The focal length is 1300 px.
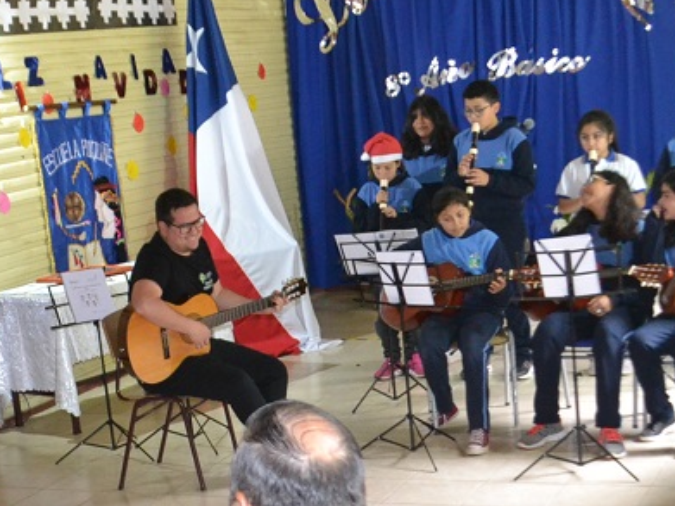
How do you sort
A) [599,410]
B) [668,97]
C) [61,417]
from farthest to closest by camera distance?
[668,97] → [61,417] → [599,410]

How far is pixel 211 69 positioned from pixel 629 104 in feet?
11.1

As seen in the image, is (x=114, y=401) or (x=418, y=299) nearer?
(x=418, y=299)

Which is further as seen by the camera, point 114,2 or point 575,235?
point 114,2

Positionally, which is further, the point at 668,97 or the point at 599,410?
the point at 668,97

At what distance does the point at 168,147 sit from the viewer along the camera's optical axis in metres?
10.2

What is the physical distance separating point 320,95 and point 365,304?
202 cm

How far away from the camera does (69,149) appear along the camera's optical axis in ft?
29.1

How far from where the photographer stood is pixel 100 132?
923 cm

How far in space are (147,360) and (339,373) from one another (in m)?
2.50

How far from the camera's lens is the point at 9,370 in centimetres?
780

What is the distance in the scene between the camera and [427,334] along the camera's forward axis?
6689 mm

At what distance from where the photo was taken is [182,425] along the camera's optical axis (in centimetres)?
770

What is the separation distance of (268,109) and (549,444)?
5.83 metres

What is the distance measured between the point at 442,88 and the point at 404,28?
2.03ft

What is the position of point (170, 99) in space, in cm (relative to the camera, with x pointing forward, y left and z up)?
(1022, 132, 121)

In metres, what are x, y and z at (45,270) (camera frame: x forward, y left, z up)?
(8.59, 1.96, -0.11)

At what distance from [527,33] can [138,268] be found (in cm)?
570

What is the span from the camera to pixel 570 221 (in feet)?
23.1

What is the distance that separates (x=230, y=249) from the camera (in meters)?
9.79

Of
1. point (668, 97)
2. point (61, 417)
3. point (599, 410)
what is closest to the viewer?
point (599, 410)

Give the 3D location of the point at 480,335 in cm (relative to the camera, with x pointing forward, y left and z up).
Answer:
(653, -69, -41)

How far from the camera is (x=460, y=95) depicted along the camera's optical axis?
37.4 feet
